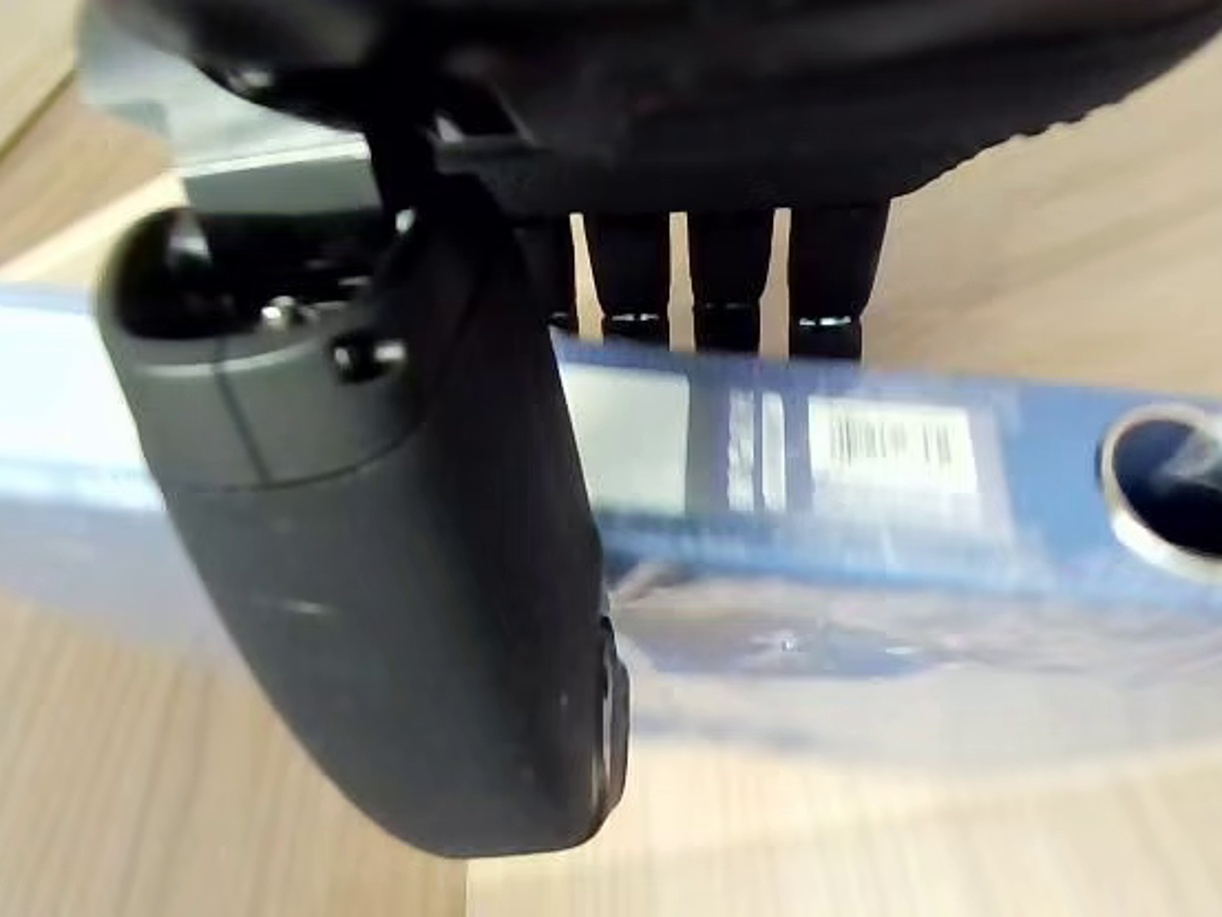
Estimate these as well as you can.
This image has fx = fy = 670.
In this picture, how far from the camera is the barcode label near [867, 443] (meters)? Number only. 0.100
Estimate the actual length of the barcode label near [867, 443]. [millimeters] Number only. 24
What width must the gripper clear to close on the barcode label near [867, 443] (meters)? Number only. 0.013
